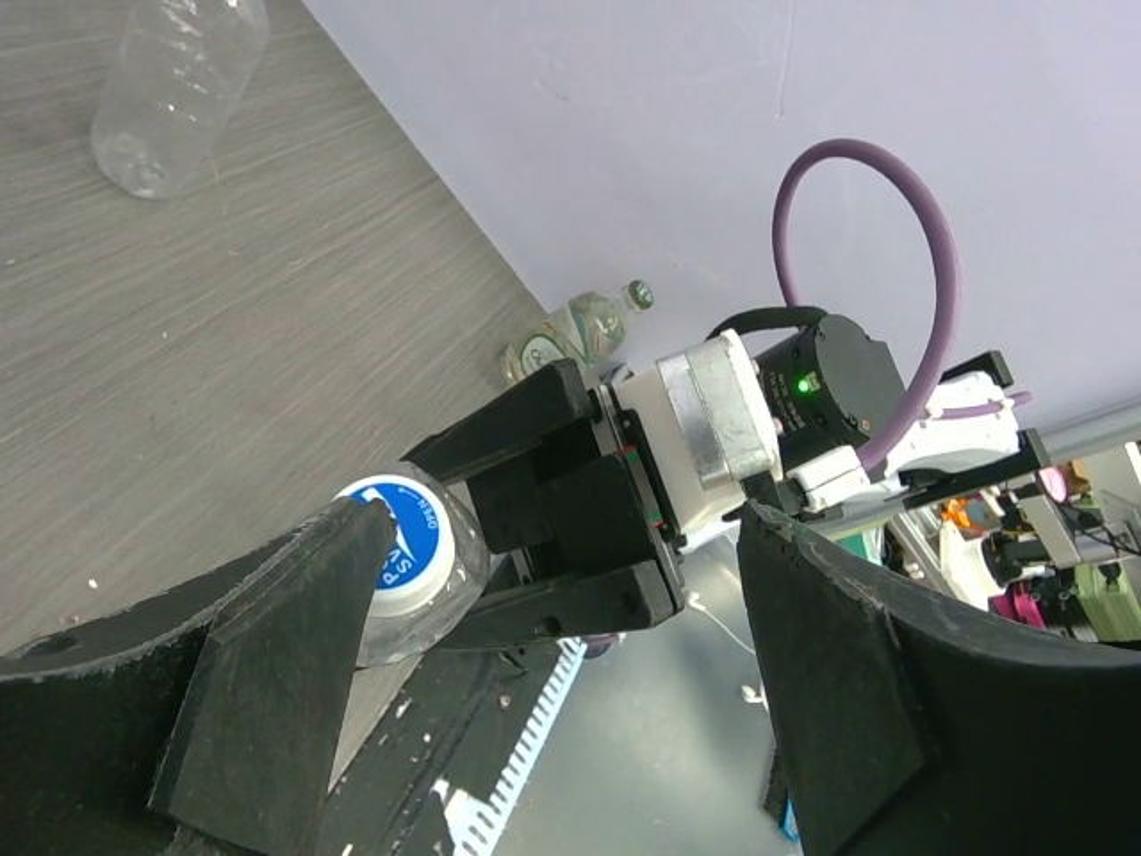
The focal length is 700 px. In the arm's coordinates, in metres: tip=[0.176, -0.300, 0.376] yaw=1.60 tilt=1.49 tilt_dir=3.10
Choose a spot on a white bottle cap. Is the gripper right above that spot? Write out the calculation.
White bottle cap: at (414, 575)
Spot straight below the gripper: (466, 562)
Gap right in the picture ≈ -0.016 m
Gap up in the picture ≈ -0.010 m
Picture right, in the arm's axes = (cos(yaw), sin(yaw)) = (cos(1.60), sin(1.60)) = (-0.029, 1.000)
Picture up, in the arm's axes = (-sin(yaw), cos(yaw)) = (-1.000, -0.029)
Move = gap right × picture right + gap up × picture up = -0.016 × (-0.029, 1.000) + (-0.010) × (-1.000, -0.029) = (0.010, -0.016) m
Target = tip + move = (0.176, -0.300) + (0.010, -0.016) = (0.186, -0.316) m
Length of the move = √(0.010² + (-0.016)²) = 0.019 m
Lined up (within 0.02 m)? 0.019 < 0.02, so yes
